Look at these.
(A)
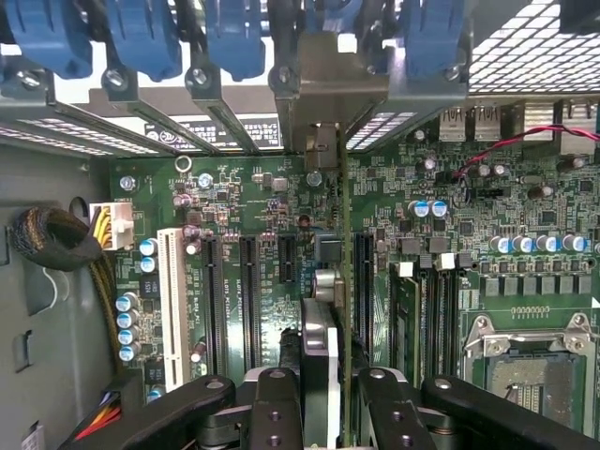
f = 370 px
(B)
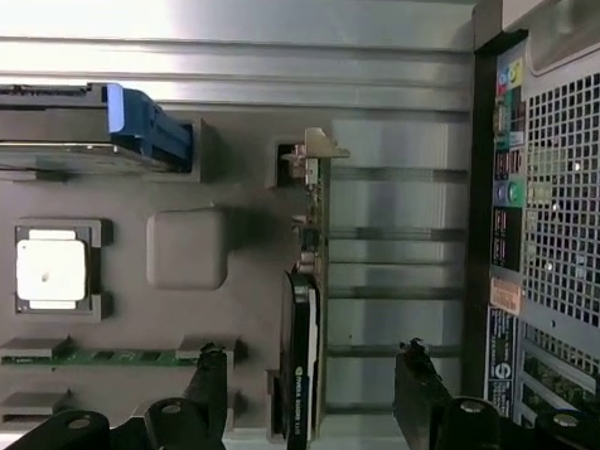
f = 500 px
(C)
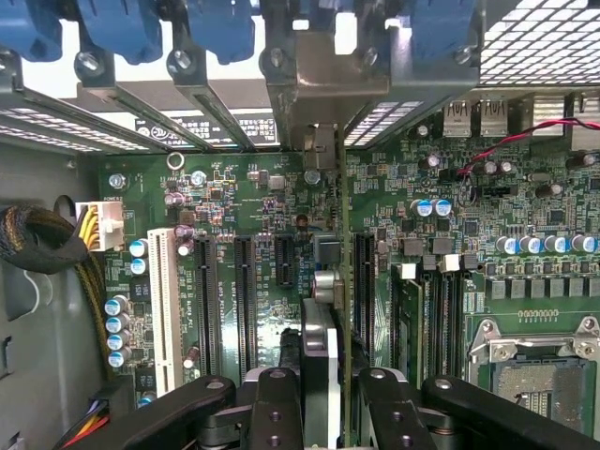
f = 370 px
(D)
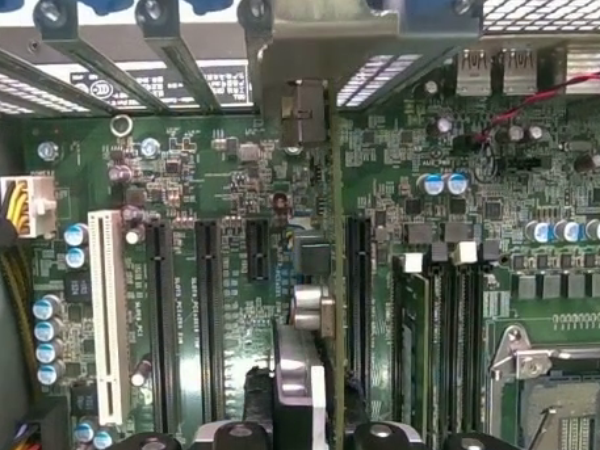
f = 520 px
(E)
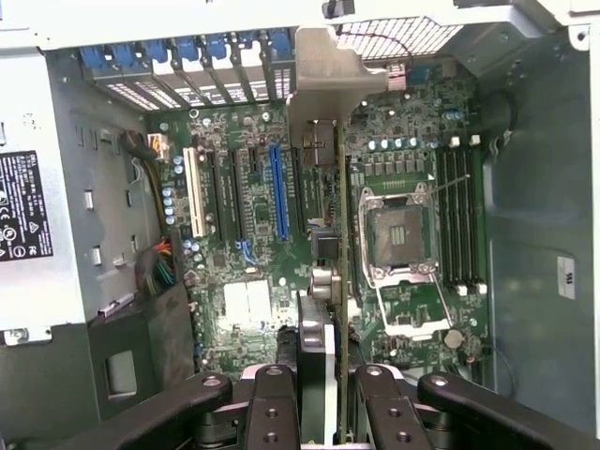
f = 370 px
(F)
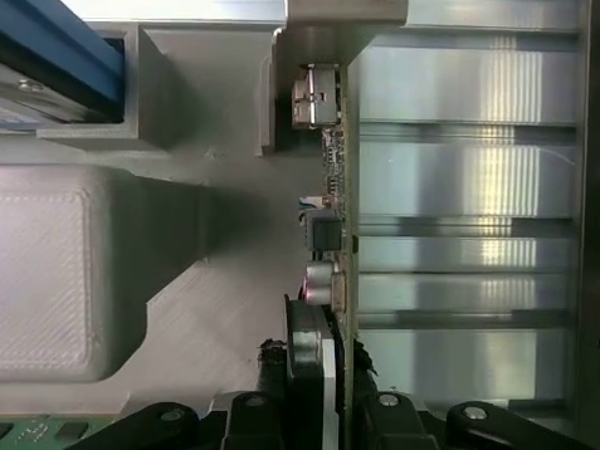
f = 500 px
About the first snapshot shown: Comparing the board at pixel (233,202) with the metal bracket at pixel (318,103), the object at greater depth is the board.
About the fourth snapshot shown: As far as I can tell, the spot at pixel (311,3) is 10 centimeters from the camera.
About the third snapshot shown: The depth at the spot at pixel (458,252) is 19 centimeters.
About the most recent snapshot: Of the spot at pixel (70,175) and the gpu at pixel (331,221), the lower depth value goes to the spot at pixel (70,175).
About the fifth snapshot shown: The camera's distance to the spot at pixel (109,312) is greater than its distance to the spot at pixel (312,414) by 14 centimeters.
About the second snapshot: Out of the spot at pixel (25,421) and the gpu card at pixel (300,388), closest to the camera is the gpu card at pixel (300,388).
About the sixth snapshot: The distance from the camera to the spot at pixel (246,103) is 20 centimeters.
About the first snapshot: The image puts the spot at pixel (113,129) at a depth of 13 centimeters.
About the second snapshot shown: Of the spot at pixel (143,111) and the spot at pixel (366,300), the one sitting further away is the spot at pixel (366,300).
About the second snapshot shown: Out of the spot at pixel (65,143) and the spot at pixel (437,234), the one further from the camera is the spot at pixel (437,234).
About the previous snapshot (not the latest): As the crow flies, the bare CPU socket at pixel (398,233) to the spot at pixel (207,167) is 20 centimeters.
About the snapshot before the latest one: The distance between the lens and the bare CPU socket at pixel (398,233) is 37 centimeters.
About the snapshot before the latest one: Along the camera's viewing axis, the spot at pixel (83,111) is 25 centimeters out.
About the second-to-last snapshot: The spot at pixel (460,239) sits 37 centimeters from the camera.
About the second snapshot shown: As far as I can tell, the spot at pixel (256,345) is 33 centimeters from the camera.
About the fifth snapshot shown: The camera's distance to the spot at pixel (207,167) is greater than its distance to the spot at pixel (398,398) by 27 centimeters.
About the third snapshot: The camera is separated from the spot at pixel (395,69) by 8 centimeters.
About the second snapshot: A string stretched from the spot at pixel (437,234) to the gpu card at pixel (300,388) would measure 14 centimeters.
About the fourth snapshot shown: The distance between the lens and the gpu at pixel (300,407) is 11 centimeters.
